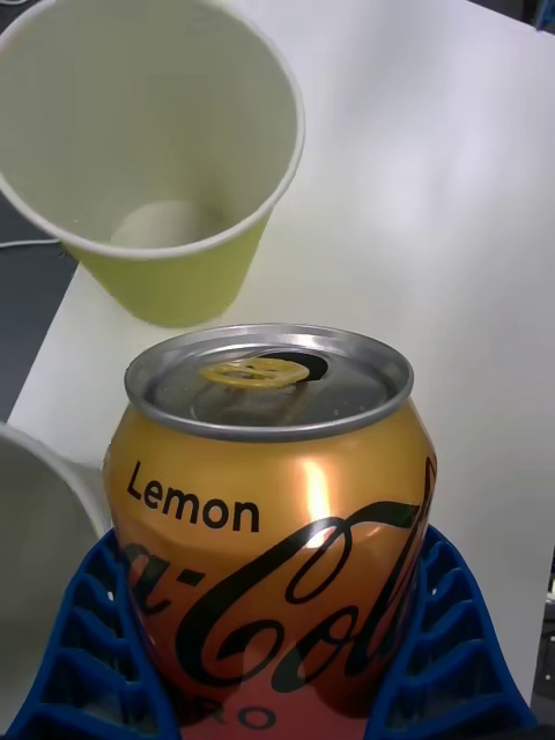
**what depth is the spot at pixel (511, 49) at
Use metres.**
around 0.668 m

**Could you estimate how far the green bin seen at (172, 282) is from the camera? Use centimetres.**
around 31.9 cm

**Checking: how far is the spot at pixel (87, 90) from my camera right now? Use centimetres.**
around 35.5 cm

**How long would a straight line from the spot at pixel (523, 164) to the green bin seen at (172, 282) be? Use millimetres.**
around 561 mm

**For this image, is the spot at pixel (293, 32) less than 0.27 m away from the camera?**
no

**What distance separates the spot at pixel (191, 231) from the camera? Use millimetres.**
around 521 mm

